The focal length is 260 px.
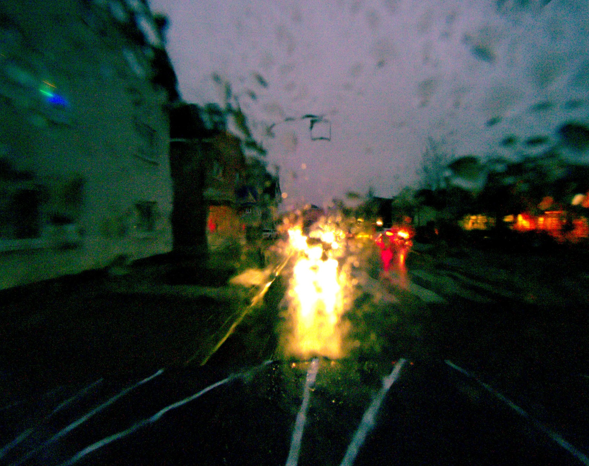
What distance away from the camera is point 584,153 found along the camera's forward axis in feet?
76.2

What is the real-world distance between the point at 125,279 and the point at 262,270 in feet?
13.9

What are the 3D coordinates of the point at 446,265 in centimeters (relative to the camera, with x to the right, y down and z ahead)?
(667, 141, 1069)

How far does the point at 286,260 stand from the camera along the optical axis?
13513 millimetres

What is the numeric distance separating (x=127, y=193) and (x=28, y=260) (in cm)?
352

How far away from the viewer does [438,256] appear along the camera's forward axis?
12.6 m

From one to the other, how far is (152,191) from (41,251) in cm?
459

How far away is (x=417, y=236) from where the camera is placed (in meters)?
27.4

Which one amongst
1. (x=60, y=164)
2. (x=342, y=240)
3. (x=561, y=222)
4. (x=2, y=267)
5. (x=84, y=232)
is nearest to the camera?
(x=2, y=267)

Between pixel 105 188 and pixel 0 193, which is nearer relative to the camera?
pixel 0 193

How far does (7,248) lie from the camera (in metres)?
5.25

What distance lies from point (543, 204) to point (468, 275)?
1086 centimetres

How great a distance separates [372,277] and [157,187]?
28.7 ft

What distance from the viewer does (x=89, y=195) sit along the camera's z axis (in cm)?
707

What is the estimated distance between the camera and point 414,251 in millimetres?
16772

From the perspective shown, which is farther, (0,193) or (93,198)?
(93,198)

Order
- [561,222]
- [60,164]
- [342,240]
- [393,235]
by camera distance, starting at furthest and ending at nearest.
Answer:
[342,240] → [393,235] → [561,222] → [60,164]

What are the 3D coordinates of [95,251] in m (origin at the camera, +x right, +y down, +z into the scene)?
(-5.16, 0.49, 7.29)

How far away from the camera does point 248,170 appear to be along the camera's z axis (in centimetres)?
2389

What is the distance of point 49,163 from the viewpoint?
19.6 ft

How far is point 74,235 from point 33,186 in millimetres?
1407

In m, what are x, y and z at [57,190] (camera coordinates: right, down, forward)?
(-5.16, -0.94, 6.17)

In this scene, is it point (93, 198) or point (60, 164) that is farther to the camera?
point (93, 198)
